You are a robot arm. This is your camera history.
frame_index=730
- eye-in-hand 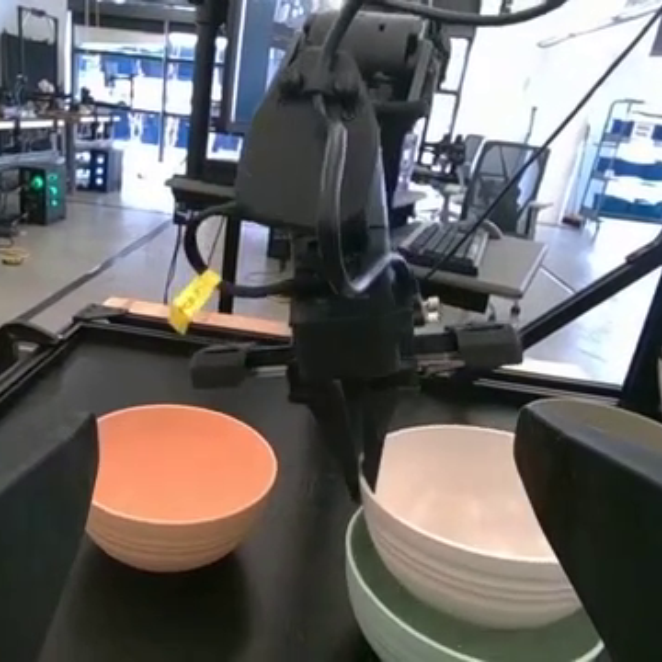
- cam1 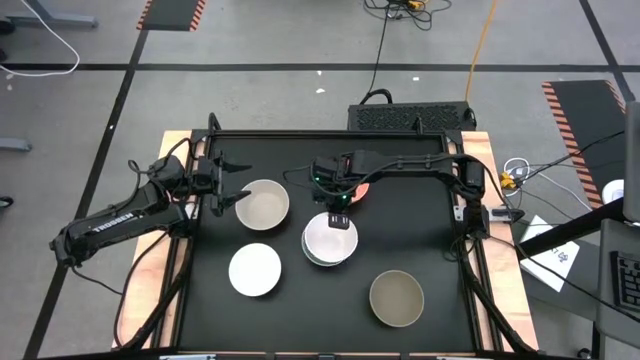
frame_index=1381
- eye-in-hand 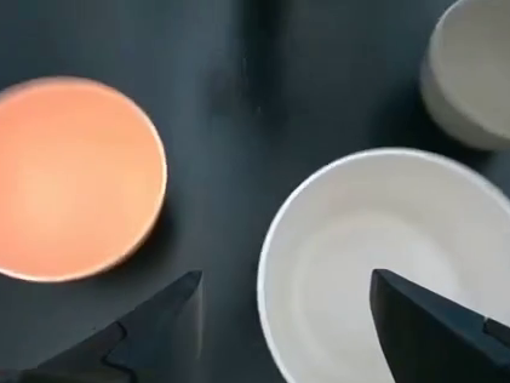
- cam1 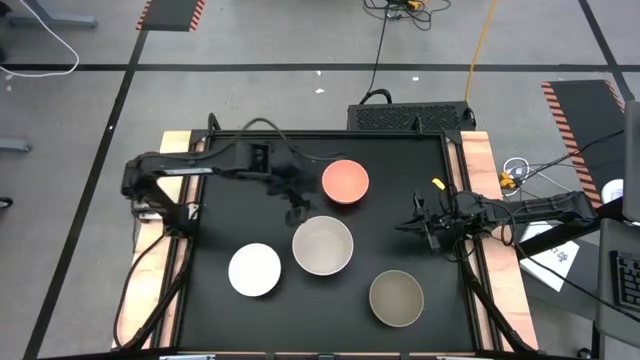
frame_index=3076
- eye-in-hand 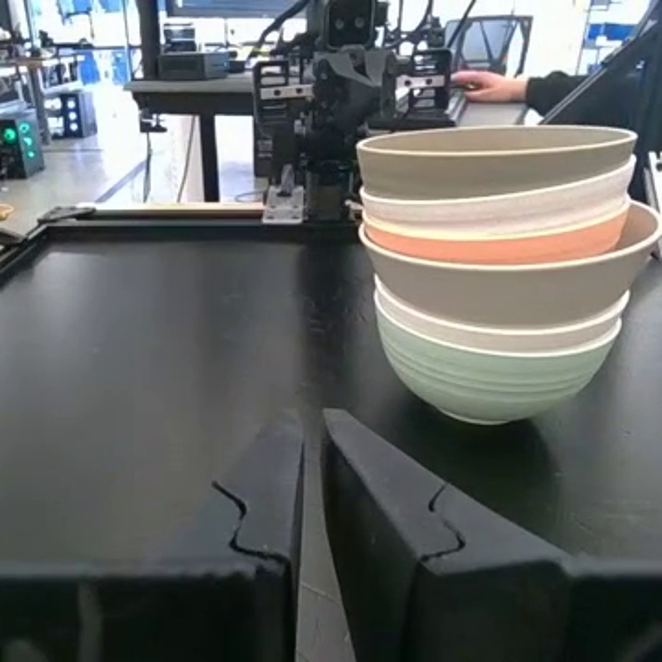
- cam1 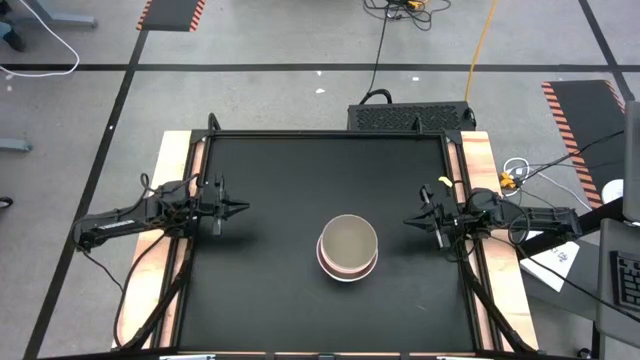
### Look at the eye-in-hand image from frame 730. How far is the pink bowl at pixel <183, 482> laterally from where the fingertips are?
Maybe 7.0 cm left.

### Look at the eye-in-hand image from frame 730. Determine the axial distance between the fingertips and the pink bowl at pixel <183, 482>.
That'd be 30.8 cm.

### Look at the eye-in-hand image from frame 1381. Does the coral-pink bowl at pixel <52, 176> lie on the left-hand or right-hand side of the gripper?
Should be left.

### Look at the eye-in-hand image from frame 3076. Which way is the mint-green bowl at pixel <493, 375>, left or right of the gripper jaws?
Looks like right.

